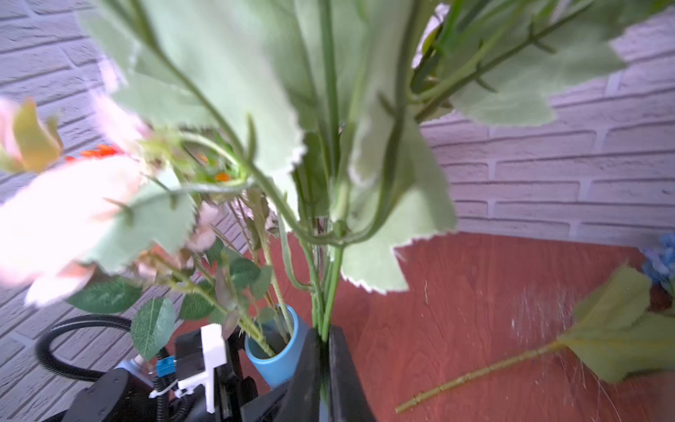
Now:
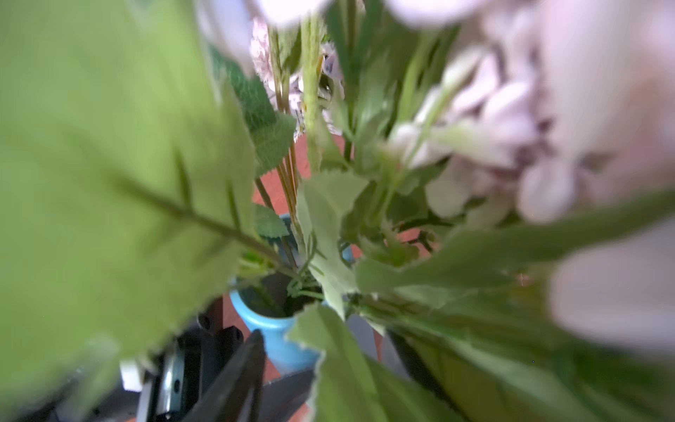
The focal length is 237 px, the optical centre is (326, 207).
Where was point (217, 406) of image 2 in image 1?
moved
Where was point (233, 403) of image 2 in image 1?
on the gripper
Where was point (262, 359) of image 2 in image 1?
on the gripper
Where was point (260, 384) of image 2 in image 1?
on the gripper
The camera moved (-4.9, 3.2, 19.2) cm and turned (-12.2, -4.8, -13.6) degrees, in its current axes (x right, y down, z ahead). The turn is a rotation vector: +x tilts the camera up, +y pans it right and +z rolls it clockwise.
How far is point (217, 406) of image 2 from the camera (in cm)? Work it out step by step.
In image 1: it moved, so can't triangulate
Depth by eye ≈ 5.4 cm
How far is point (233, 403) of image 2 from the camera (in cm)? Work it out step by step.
In image 1: it moves with the camera, so can't triangulate
Depth by eye ≈ 5.8 cm
